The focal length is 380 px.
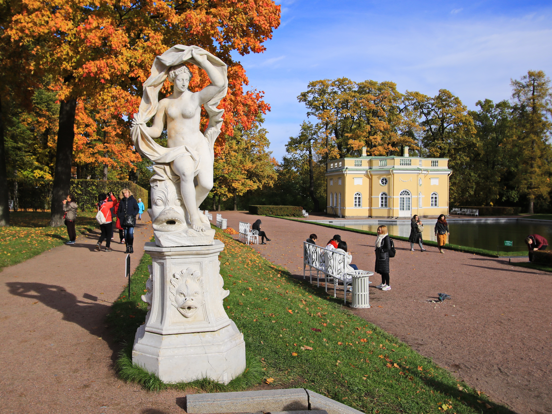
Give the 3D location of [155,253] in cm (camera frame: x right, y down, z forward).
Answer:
(-121, 47, 381)

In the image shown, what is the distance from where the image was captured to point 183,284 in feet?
12.5

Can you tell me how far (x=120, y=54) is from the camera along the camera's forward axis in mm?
10917

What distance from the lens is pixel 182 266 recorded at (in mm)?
3843

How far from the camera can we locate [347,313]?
745cm

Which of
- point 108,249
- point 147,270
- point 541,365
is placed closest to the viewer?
point 541,365

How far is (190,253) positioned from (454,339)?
15.9 ft

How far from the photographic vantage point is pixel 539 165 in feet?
140

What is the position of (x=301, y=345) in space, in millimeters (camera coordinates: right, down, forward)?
(331, 1819, 4974)

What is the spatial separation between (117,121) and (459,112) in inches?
1622

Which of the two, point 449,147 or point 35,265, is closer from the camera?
point 35,265

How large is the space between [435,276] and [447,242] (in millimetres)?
9939

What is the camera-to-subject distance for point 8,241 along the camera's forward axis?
35.5ft

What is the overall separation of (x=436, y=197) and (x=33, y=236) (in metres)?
37.1

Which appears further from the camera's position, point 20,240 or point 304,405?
point 20,240

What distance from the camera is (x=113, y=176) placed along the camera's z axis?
130 ft

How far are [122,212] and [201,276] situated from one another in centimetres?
784

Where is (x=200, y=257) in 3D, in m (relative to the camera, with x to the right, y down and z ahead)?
(-0.77, 0.51, 3.87)

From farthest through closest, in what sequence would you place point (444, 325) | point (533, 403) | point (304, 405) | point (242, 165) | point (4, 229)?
point (242, 165) > point (4, 229) > point (444, 325) > point (533, 403) > point (304, 405)

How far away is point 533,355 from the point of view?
5.64 m

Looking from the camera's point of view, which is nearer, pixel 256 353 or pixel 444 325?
pixel 256 353

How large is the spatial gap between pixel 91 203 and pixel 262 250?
52.4ft

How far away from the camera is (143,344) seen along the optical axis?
3770mm
